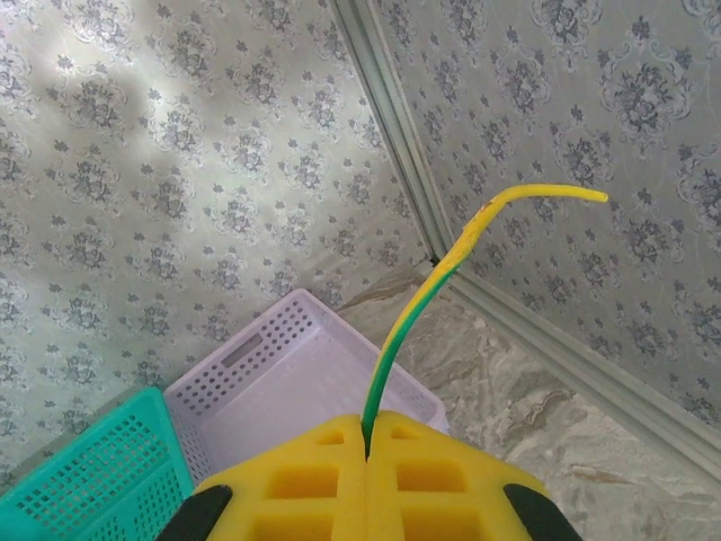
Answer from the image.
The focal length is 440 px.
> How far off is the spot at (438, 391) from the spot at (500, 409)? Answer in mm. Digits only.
79
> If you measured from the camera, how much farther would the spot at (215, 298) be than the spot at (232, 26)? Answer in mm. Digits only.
126
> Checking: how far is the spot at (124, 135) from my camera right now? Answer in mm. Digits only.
504
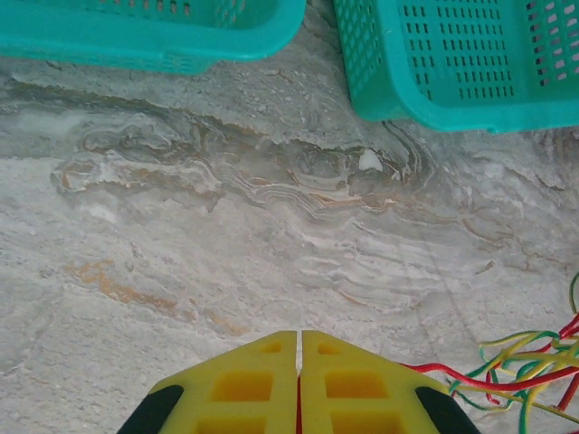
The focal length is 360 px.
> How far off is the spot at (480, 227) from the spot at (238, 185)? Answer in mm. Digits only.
224
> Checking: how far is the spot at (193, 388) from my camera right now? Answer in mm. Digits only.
63
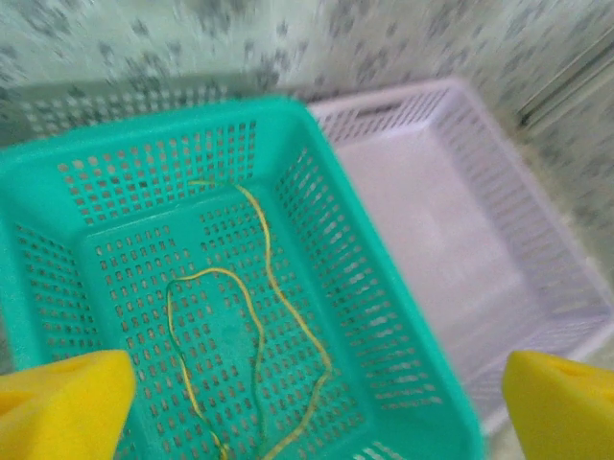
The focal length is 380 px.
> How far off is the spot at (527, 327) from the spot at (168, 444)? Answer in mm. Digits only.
411
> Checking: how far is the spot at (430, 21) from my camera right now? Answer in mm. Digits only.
378
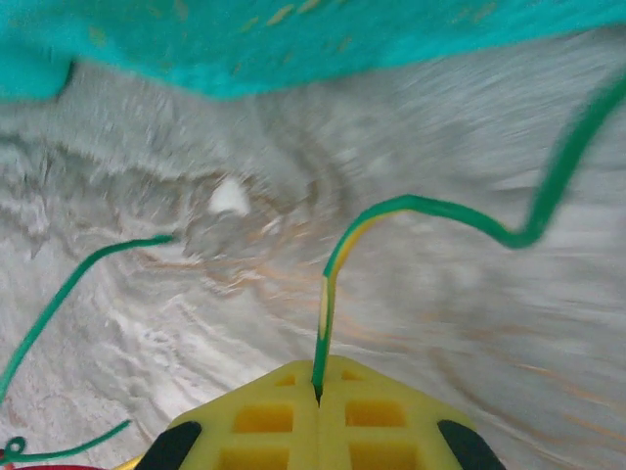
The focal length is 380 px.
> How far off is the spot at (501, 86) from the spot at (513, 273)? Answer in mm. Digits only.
67
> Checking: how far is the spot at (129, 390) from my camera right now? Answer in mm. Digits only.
175
